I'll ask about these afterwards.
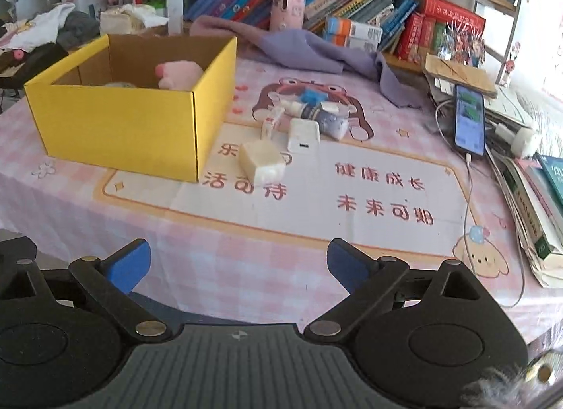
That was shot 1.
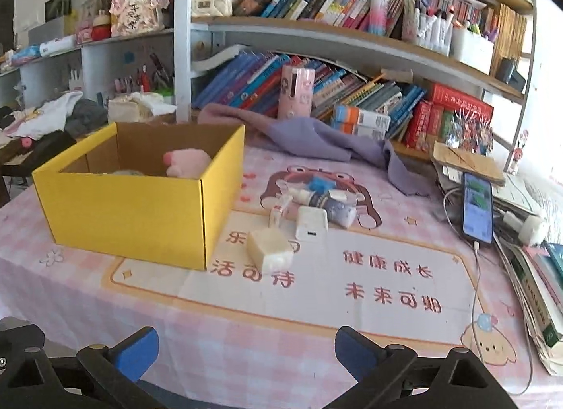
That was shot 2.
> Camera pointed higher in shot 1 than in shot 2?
No.
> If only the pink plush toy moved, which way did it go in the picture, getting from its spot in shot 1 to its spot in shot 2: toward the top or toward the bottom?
Toward the bottom.
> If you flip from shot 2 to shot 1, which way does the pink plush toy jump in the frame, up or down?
Up.
